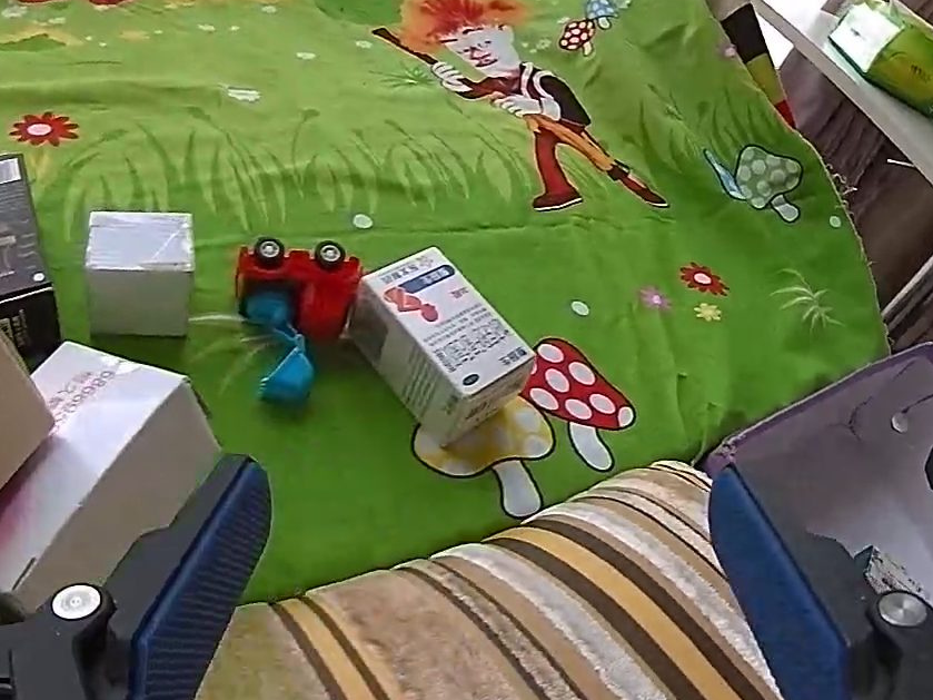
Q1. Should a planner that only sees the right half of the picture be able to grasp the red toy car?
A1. no

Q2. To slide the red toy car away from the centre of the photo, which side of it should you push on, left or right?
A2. right

